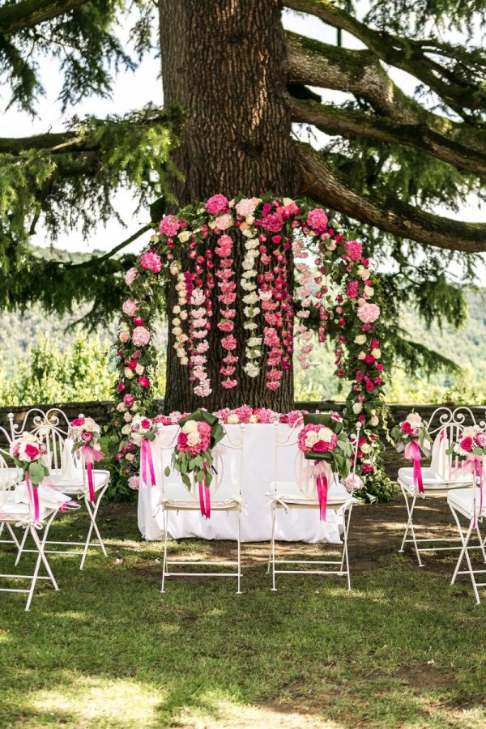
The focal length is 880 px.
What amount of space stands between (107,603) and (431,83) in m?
6.32

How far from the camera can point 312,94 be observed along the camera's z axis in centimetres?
870

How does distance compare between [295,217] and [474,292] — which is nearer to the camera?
[295,217]

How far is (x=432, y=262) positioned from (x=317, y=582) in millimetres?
6387

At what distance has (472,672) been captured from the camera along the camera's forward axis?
3.66 metres

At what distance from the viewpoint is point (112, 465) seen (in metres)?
7.73

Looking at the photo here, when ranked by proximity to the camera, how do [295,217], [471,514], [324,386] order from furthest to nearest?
[324,386]
[295,217]
[471,514]

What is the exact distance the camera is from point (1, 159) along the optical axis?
279 inches

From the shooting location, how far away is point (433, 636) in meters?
4.11

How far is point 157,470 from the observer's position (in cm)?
601

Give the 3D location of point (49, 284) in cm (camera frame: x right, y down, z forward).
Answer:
(-205, -85, 934)

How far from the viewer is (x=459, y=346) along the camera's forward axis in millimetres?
29656

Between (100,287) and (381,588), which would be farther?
(100,287)

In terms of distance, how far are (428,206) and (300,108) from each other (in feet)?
9.61

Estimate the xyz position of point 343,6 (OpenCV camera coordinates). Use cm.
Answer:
(105, -377, 925)

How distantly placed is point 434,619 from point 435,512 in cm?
300

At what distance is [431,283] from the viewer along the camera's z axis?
10.5 meters

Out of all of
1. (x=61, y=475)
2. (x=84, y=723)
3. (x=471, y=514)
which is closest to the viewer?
(x=84, y=723)

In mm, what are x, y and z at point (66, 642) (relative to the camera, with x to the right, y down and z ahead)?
(-805, 1265, 4004)

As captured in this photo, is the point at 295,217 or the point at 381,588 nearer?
the point at 381,588

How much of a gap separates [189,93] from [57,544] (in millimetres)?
3940

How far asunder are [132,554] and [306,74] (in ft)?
14.9

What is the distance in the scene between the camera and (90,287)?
962cm
